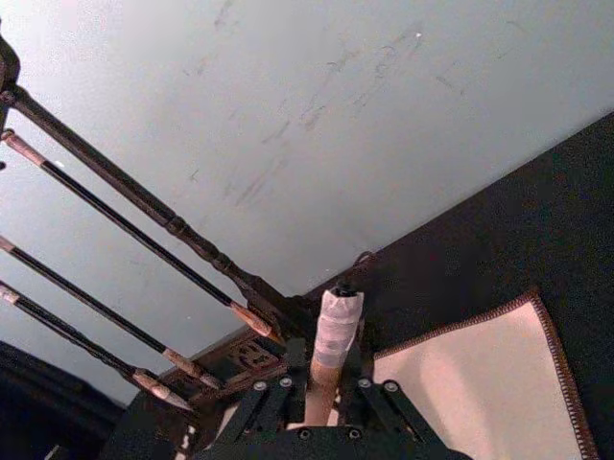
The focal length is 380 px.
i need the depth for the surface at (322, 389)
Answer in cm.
15.4
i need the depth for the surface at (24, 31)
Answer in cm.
38.6
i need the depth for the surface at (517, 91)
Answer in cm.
31.6
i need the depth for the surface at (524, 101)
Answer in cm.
31.9
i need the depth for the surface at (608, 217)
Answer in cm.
24.6
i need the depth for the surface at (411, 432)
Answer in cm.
12.5
